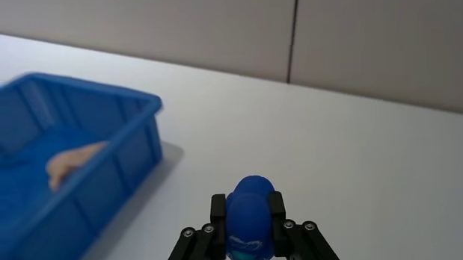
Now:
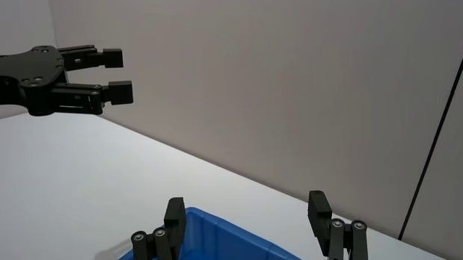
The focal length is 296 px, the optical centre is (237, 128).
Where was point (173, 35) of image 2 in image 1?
out of view
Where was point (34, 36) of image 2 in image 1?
out of view
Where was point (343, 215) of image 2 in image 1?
[233, 72]
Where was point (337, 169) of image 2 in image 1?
[216, 20]
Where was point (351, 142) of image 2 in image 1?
out of view
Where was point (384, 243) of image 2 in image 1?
[271, 88]
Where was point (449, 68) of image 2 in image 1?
out of view
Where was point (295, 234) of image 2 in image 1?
[178, 95]
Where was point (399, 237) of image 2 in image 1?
[287, 82]
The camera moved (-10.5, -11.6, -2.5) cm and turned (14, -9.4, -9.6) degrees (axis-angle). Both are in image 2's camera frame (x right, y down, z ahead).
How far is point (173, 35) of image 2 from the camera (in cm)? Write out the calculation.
Match in image 1: out of view, so can't triangulate
Estimated depth ≈ 58.6 cm
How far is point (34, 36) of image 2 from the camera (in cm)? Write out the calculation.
Match in image 1: out of view, so can't triangulate
Estimated depth ≈ 76.7 cm
